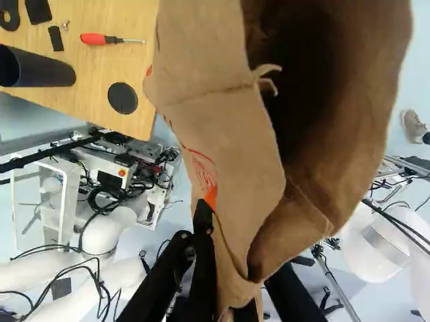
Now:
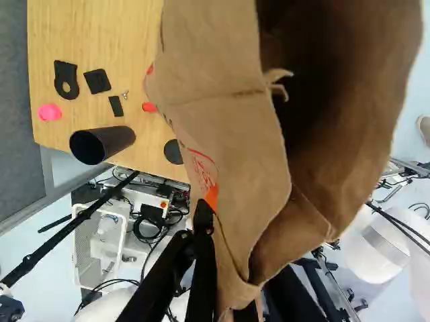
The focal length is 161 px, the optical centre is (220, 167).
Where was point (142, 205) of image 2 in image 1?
[99, 172]
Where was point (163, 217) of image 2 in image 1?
[123, 188]
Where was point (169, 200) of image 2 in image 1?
[130, 169]
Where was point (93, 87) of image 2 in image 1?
[32, 16]
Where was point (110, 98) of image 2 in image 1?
[50, 29]
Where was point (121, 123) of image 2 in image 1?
[59, 58]
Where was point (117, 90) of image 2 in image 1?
[58, 19]
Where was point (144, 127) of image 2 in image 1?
[85, 64]
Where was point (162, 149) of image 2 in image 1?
[106, 94]
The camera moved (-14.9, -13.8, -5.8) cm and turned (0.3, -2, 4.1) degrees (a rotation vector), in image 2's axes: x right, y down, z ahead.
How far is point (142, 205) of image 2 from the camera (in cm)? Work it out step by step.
Match in image 1: (99, 172)
Lens distortion: small
With the camera's turn undone = (99, 172) rotated by (-0.3, 2, -4.1) degrees = (108, 181)
Parallax in x = 108 - 142 = -34 px
Pixels from centre = 108 - 220 = -112 px
Depth = (focal length * move right - pixels from centre * move ahead) / parallax = (161 * (-14.9) - (-112) * (-5.8)) / (-34) = (-2398.9 - 649.6) / (-34) = -3048.5 / (-34) = 89.7 cm
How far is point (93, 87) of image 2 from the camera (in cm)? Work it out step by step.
Match in image 1: (32, 16)
Lens distortion: too large to triangulate
Estimated depth ≈ 49.3 cm
